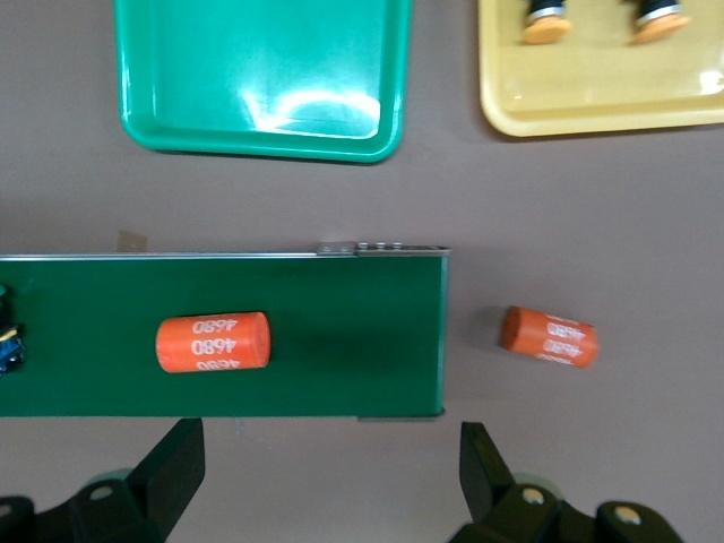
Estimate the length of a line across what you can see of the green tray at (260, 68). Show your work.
True span: about 25.1 cm
Edges: (118, 82), (405, 82)
Apparent span = 405 - 118 = 287 px
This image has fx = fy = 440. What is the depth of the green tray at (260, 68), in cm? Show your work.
Depth = focal length * true span / apparent span = 440 * 25.1 / 287 = 38.5 cm
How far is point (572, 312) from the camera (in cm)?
45.1
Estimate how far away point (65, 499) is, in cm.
50.1
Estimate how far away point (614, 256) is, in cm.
43.7
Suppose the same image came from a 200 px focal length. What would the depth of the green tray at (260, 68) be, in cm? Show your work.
Depth = focal length * true span / apparent span = 200 * 25.1 / 287 = 17.5 cm
